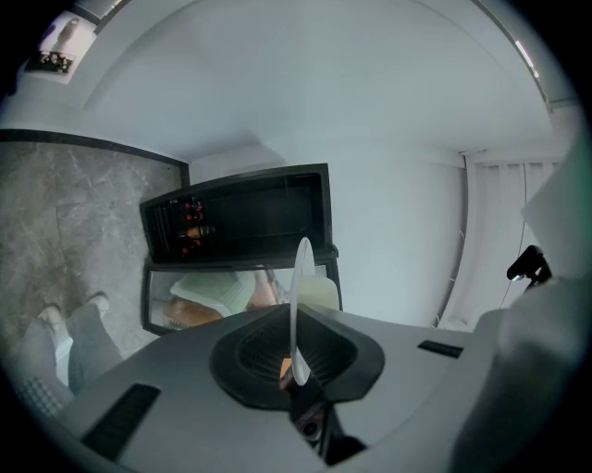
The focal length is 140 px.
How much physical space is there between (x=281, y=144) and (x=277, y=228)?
1.806 feet

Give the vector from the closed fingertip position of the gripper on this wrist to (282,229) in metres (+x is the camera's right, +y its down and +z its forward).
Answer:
(-0.087, -0.095, 0.722)

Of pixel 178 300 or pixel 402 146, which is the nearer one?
pixel 178 300

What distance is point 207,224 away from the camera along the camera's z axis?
750mm

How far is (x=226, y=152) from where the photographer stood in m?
0.809

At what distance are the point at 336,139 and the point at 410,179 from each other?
64.7cm

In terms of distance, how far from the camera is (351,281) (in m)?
1.020

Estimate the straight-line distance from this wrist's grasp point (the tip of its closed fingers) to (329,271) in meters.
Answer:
0.408

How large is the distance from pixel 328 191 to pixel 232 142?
2.270 feet

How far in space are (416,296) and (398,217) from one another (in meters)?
0.866

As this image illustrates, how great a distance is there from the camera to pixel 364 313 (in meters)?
1.088

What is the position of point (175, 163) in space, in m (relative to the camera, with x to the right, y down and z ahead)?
(-0.860, -0.519, 0.745)

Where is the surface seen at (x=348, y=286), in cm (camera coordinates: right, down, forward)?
(41.5, 40.0, 103.0)

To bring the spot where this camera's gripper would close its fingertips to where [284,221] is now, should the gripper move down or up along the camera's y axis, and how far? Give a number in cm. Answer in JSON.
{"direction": "up", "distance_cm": 14.4}

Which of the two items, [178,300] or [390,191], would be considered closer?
[178,300]

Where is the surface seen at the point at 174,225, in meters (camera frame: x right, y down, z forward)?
(-0.677, -0.059, 0.633)

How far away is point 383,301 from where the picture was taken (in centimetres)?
106.3

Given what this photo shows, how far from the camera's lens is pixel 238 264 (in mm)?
513

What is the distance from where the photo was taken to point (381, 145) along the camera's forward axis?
80.2 centimetres

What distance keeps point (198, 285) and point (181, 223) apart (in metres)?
0.358

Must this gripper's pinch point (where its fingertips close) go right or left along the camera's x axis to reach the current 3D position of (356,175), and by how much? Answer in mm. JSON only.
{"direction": "right", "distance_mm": 405}

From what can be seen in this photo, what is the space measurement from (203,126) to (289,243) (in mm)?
718

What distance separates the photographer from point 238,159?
2.707 feet

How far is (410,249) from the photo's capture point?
96.5 centimetres

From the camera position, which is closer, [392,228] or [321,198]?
[321,198]
